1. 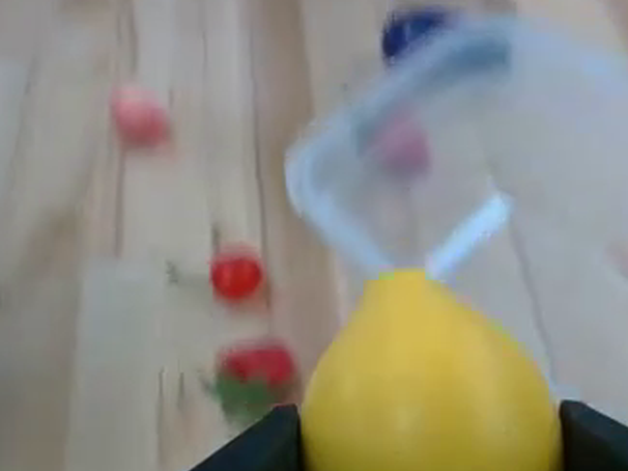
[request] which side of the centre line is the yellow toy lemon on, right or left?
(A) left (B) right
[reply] (B) right
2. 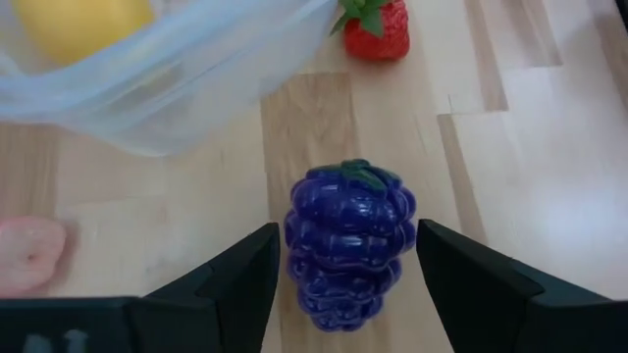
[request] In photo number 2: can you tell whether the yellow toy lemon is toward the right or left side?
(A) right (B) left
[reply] (B) left
